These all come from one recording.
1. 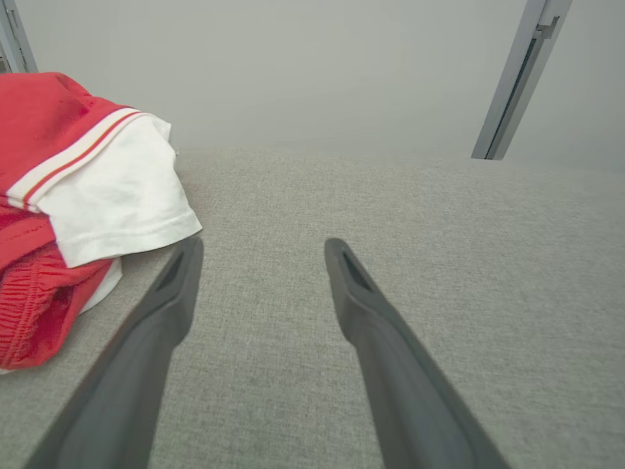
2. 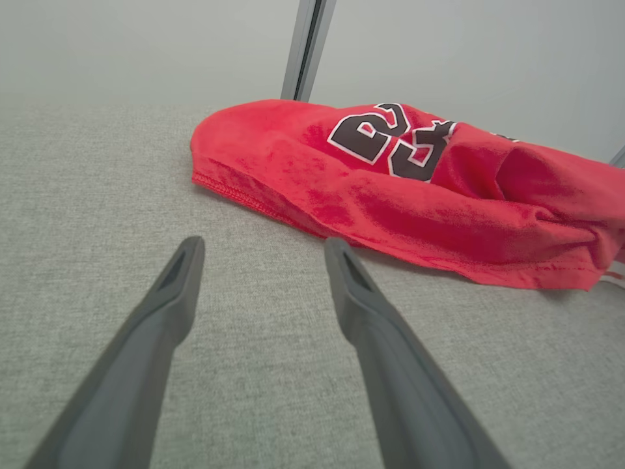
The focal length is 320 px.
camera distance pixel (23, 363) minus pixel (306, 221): -0.086 m
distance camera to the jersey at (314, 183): 0.211 m
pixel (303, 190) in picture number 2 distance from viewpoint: 0.212 m
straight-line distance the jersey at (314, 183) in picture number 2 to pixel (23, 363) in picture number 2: 0.173 m
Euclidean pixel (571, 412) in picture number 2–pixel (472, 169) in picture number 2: 0.137 m
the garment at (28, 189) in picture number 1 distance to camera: 0.165 m
